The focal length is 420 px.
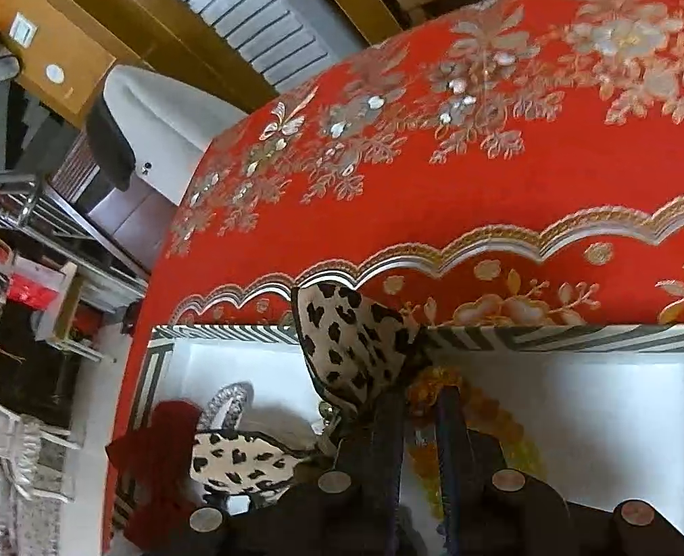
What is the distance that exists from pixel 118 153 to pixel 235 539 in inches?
31.76

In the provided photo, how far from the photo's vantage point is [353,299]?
0.137 m

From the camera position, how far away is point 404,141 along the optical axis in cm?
25.5

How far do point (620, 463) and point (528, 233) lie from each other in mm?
106

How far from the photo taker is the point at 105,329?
8.700ft

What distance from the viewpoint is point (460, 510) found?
71 mm

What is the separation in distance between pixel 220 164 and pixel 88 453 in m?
2.646

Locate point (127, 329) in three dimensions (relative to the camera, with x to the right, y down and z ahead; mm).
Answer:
(-1320, 294, 2291)

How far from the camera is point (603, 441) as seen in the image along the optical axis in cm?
11.3

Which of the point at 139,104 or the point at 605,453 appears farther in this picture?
the point at 139,104

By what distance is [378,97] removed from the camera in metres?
0.300

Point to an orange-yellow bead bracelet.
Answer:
[491, 417]

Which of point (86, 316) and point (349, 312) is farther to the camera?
point (86, 316)

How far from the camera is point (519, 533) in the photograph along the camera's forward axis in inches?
2.42

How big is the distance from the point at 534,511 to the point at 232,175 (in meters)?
0.392

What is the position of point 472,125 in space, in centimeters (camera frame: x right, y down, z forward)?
(7.4, -9.0, 22.4)

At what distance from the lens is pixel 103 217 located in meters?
0.850

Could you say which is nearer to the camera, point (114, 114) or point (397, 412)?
point (397, 412)
